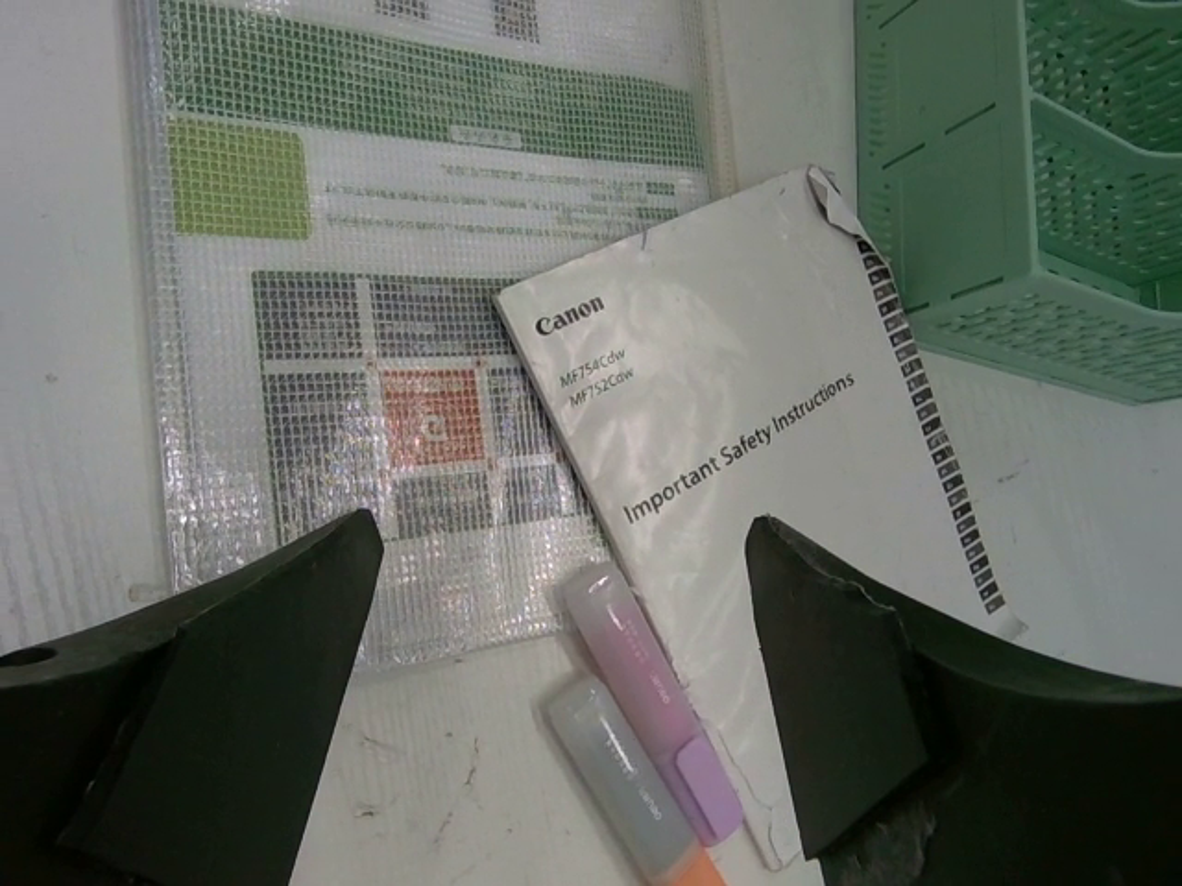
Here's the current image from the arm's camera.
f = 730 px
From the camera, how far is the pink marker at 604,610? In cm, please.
Close to 26.7cm.
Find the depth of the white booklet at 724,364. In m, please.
It's 0.299m away.
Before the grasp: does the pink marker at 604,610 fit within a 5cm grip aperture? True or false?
True.
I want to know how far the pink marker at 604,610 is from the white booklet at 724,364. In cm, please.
Somewhere around 11.2cm.
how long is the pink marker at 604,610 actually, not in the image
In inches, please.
Somewhere around 4.5in.
